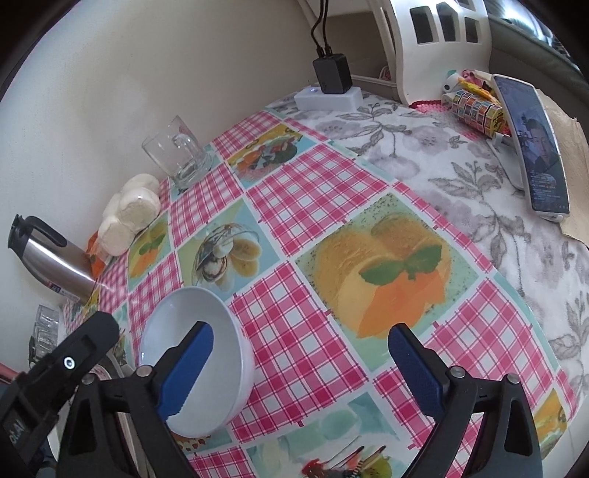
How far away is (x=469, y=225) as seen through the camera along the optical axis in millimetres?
158

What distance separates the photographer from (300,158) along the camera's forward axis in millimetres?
271

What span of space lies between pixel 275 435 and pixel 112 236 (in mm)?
401

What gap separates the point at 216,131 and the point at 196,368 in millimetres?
509

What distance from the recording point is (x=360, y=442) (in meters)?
0.115

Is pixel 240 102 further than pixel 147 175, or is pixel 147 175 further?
pixel 240 102

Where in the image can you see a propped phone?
(530, 146)

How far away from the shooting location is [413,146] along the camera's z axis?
222 mm

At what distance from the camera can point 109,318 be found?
0.283ft

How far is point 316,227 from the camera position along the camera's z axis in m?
0.211

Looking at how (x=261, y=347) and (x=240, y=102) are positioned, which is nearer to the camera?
(x=261, y=347)

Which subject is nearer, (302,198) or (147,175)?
(302,198)

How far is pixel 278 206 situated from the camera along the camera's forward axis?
0.240m

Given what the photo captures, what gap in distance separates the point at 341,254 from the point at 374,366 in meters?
0.096

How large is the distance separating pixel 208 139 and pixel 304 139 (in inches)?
11.03

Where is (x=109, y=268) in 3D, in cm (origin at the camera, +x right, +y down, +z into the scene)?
(-39.1, 2.0, 34.7)

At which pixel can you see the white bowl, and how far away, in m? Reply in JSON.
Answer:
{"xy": [222, 367], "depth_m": 0.155}

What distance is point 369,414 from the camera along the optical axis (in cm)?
12.4

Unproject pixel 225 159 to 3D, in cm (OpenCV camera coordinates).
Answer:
(-12.6, -17.0, 34.4)
